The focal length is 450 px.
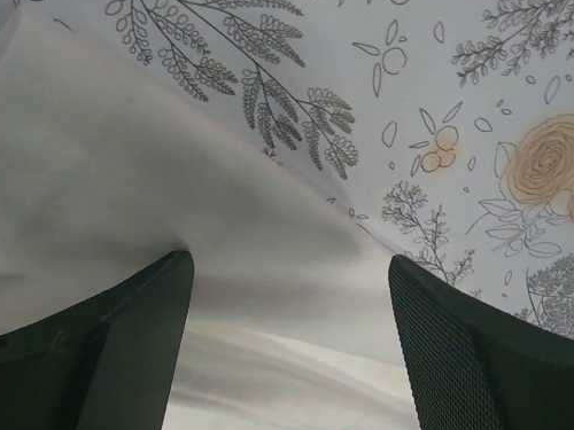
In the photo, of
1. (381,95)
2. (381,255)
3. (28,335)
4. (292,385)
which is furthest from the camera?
(292,385)

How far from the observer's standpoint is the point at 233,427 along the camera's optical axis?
200 mm

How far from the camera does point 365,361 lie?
19.8 centimetres

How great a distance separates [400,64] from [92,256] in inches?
4.43

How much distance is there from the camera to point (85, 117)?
11.9 cm

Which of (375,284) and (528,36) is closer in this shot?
(528,36)

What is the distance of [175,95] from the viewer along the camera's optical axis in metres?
0.124

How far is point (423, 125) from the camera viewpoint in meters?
0.150

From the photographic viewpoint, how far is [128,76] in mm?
118

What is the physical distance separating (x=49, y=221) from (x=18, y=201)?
0.033ft

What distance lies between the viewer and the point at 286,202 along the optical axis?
14.7 cm

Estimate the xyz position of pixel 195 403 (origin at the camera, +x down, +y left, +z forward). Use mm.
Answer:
(77, 37, 185)

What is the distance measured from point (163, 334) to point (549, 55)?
15.1 centimetres

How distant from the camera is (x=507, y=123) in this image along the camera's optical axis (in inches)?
6.27

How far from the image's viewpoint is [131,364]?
9.8 centimetres

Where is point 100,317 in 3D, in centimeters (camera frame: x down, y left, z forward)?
(2.0, 3.7, 9.0)

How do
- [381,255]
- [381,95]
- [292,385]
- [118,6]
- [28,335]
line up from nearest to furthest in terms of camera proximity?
[28,335]
[118,6]
[381,95]
[381,255]
[292,385]

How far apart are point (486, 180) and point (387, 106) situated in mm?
57

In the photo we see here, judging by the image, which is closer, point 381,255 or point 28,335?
point 28,335

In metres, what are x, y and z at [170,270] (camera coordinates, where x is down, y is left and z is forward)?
(0.016, 0.033, 0.128)

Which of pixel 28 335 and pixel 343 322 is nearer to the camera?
pixel 28 335

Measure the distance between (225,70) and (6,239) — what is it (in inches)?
3.21

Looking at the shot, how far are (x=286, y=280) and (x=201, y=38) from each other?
8.7cm
